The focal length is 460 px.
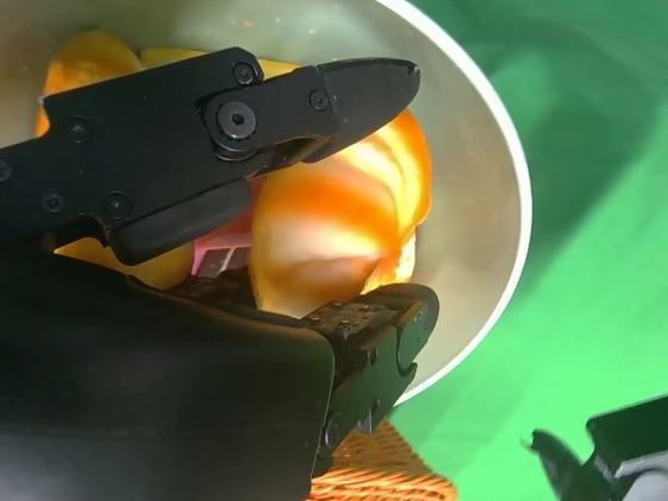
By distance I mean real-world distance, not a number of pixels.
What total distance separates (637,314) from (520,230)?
0.787 feet

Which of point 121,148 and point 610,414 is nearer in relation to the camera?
point 121,148

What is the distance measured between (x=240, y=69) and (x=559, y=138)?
21.0 cm

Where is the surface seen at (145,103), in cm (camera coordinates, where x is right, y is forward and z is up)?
(-2.9, 7.1, 2.3)

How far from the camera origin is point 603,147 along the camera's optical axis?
0.805 ft

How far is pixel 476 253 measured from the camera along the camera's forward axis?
18.1 centimetres

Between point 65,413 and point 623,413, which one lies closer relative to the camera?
point 65,413

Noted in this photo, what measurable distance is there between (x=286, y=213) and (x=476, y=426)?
0.346 meters

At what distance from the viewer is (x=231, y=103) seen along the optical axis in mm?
77

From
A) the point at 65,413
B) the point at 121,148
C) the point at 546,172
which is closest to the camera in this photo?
the point at 65,413

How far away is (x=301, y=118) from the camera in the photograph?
0.084 m

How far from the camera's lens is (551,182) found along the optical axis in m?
0.255

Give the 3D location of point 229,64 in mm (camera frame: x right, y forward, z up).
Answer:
(-18, 78, 32)

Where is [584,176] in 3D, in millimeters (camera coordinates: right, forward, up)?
(141, 255, 42)

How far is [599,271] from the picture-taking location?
0.300m

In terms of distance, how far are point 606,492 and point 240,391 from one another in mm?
132

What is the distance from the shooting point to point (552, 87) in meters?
0.223

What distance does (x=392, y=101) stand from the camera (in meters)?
0.099

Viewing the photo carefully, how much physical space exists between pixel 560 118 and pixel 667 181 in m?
0.087

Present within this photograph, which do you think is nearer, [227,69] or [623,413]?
[227,69]

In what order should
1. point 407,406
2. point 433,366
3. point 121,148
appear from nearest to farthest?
1. point 121,148
2. point 433,366
3. point 407,406

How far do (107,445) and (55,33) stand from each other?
0.401ft

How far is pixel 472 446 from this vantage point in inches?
16.39
